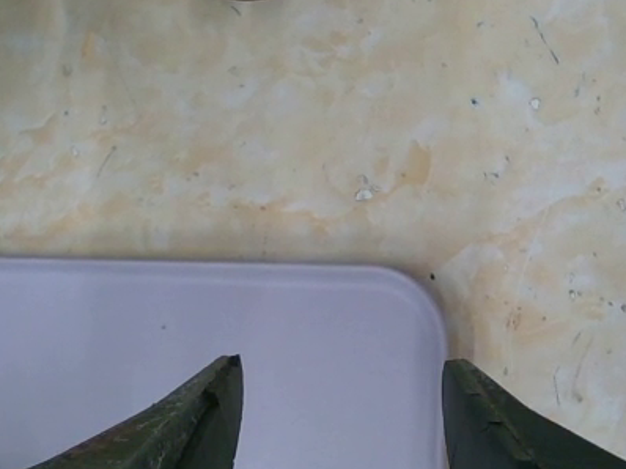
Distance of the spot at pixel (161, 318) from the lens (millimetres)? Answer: 310 mm.
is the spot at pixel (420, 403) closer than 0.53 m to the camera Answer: yes
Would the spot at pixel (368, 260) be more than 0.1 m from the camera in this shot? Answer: yes
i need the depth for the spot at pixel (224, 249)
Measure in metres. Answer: Looks like 0.31 m.
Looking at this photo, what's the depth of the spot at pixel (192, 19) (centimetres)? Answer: The depth is 33 cm.
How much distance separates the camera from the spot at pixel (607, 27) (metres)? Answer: About 0.26 m from the camera.
